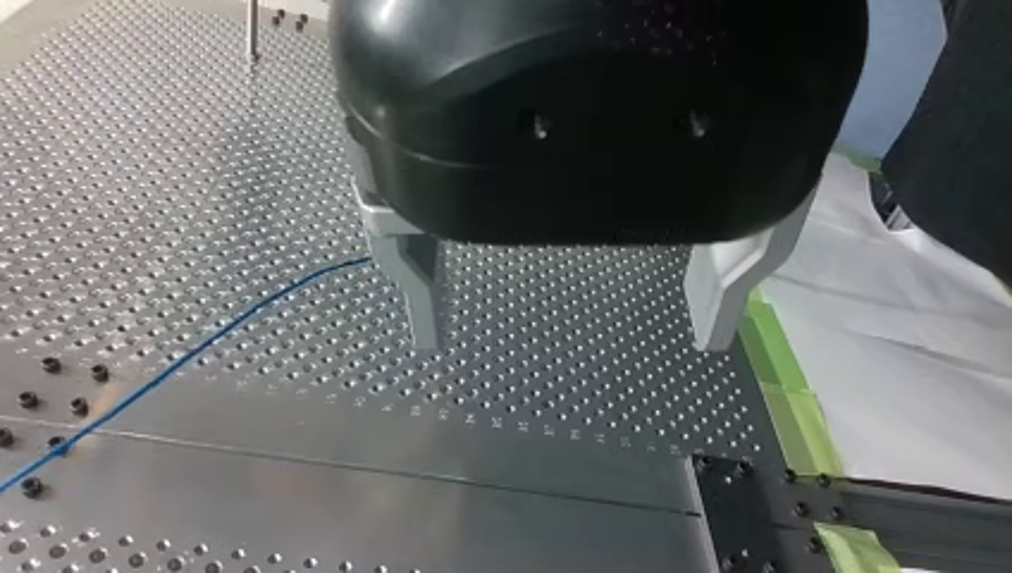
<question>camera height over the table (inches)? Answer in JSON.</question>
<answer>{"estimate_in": 15.6}</answer>
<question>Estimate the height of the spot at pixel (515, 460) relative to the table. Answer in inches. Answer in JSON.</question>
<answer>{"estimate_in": 0.0}</answer>
